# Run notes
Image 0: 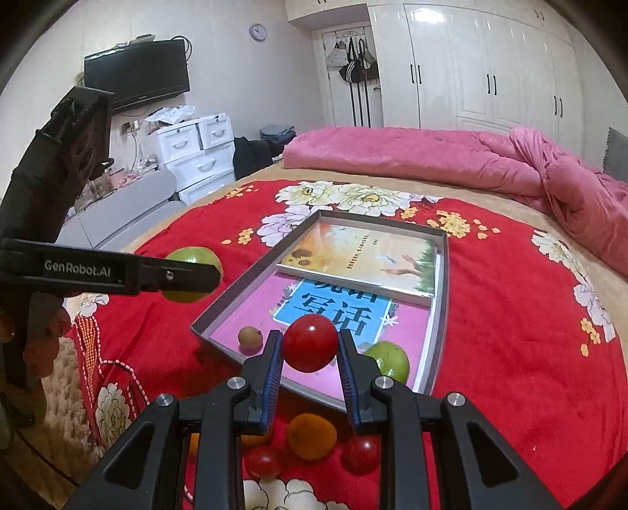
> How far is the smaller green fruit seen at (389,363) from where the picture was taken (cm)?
I'd say 16.5 cm.
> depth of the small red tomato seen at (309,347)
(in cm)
It's roughly 10.4 cm from the lens.
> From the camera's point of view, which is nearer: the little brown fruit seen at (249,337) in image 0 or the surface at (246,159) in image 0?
The little brown fruit seen at (249,337) in image 0 sits closer.
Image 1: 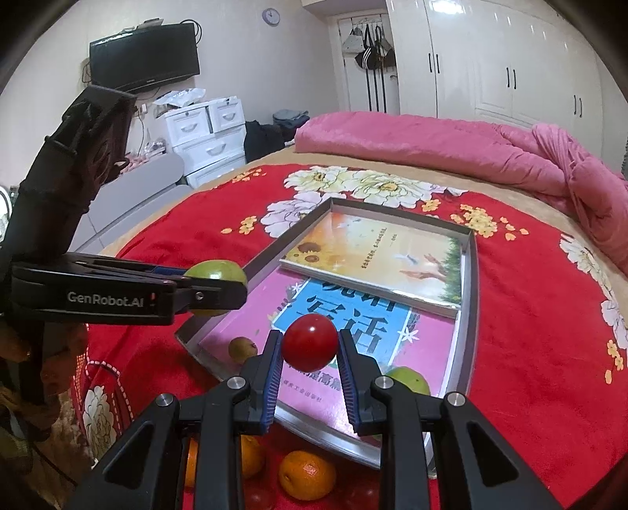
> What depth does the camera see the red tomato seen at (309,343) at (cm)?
It's 10.3 cm away.
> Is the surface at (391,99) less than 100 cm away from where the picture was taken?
no
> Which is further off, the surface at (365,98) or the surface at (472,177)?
It's the surface at (365,98).
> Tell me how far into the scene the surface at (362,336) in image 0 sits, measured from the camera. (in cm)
It's 23.2 cm away.
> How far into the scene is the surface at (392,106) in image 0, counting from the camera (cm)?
Around 199.2 cm.
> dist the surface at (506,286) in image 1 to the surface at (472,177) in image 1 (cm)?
It's about 46.9 cm.
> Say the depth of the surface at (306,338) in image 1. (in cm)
Roughly 10.4 cm.
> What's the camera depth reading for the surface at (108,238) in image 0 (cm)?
About 87.6 cm.
